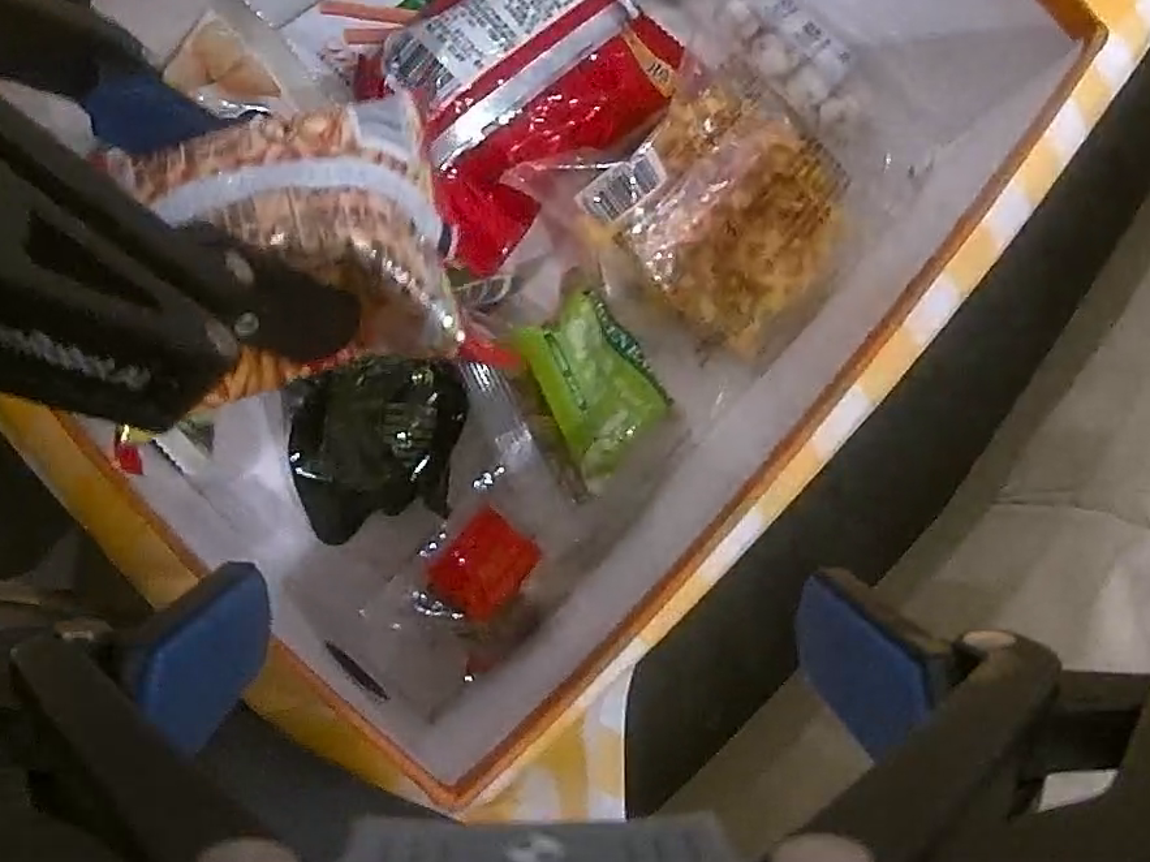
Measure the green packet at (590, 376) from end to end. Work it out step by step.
Physical size ~ 4.4 cm
Edges: (557, 316), (630, 447)
Size in the image = sqrt((630 - 557)**2 + (447 - 316)**2) = 150 px
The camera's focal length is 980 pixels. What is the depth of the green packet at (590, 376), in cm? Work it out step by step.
Depth = focal length * physical size / size in the image = 980 * 4.4 / 150 = 28.7 cm
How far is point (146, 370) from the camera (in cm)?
14.4
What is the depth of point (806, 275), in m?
0.328
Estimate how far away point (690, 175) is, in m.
0.316
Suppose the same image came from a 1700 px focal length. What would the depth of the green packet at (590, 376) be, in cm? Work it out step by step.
Depth = focal length * physical size / size in the image = 1700 * 4.4 / 150 = 49.9 cm
